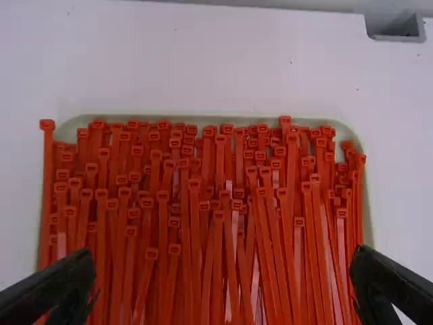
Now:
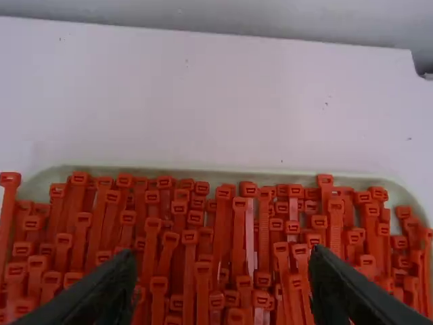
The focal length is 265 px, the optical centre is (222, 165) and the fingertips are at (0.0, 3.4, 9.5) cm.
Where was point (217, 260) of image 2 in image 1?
[204, 179]
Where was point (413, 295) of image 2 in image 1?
[347, 200]
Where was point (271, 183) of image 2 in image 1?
[245, 124]
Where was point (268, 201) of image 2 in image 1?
[242, 137]
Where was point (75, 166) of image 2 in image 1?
[94, 115]
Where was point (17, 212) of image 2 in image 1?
[55, 149]
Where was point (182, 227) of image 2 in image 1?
[177, 157]
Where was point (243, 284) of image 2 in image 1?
[223, 195]
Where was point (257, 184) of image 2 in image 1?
[233, 125]
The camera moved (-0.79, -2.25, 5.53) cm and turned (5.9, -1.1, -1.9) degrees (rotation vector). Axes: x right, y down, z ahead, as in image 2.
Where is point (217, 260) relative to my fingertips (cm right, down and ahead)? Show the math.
Same point in image 1: (204, 179)
Lens distortion: small
With the camera's turn undone = (204, 179) rotated by (-5.9, 1.1, 1.9) degrees = (208, 206)
Disparity in y = 206 - 260 = -54 px
Pixels from centre = 206 - 165 = 41 px
Depth = (focal length * move down - pixels from centre * move ahead) / disparity = (265 * (-2.25) - 41 * 5.53) / (-54) = (-596.25 - 226.73) / (-54) = -822.98 / (-54) = 15.2 cm
Right of the camera = (x - centre x) * depth / focal length = (217 - 222) * 15.2 / 265 = -0.3 cm
Down from the camera = (y - centre y) * depth / focal length = (260 - 165) * 15.2 / 265 = 5.4 cm
From the fingertips = (right, down, depth) - fingertips = (-0.3, 5.4, 15.2) - (0.0, 3.4, 9.5) = (-0.3, 2.0, 5.7) cm
Between the fingers? no
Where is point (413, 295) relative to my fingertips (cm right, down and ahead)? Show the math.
Same point in image 1: (347, 200)
Lens distortion: small
With the camera's turn undone = (347, 200) rotated by (-5.9, 1.1, 1.9) degrees = (354, 233)
Disparity in y = 233 - 295 = -62 px
Pixels from centre = 233 - 165 = 68 px
Depth = (focal length * move down - pixels from centre * move ahead) / disparity = (265 * (-2.25) - 68 * 5.53) / (-62) = (-596.25 - 376.04) / (-62) = -972.29 / (-62) = 15.7 cm
Right of the camera: about 11.5 cm
Down from the camera: about 7.8 cm
From the fingertips = (right, down, depth) - fingertips = (11.5, 7.8, 15.7) - (0.0, 3.4, 9.5) = (11.5, 4.4, 6.2) cm
Between the fingers? no
